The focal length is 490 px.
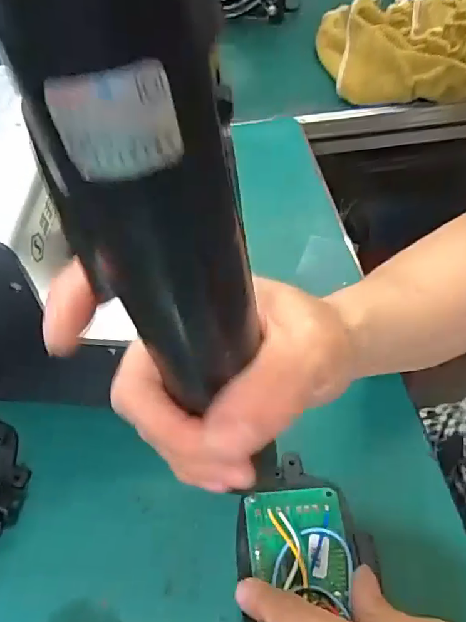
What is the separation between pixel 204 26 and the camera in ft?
1.814

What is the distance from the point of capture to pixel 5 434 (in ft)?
0.910

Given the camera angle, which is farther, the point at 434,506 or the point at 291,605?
the point at 434,506

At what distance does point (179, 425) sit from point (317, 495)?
0.133 meters

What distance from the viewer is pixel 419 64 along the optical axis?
46.8 cm

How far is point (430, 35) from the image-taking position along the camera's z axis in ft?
1.541

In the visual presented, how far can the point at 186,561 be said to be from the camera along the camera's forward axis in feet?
0.808

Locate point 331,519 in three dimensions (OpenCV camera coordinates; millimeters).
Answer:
(49, 109, 247)

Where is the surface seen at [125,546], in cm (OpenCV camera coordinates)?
(-5.9, 12.8, 24.9)

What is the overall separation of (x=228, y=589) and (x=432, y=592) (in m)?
0.098

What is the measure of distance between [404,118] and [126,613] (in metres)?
0.472

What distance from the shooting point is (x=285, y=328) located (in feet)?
0.518

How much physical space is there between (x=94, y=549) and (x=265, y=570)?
0.299ft

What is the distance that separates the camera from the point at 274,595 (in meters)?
0.208

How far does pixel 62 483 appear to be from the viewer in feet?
0.871

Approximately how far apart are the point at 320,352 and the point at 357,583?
138 millimetres

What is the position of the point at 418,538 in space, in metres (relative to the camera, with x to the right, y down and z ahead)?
(0.093, 0.119, 0.247)

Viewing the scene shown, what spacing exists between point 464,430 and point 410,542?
0.646ft

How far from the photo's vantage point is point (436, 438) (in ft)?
1.496
